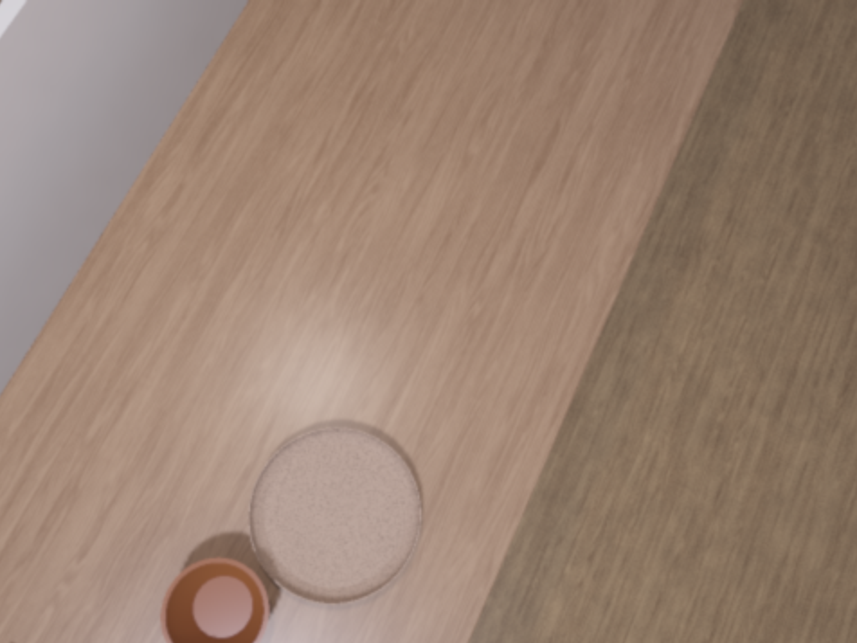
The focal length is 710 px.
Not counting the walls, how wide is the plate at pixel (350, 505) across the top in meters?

0.183 meters.

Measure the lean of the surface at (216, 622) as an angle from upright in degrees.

90 deg.

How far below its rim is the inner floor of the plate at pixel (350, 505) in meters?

0.017 meters.

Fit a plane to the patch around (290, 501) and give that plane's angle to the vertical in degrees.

90 deg.

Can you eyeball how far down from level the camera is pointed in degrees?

75 deg.

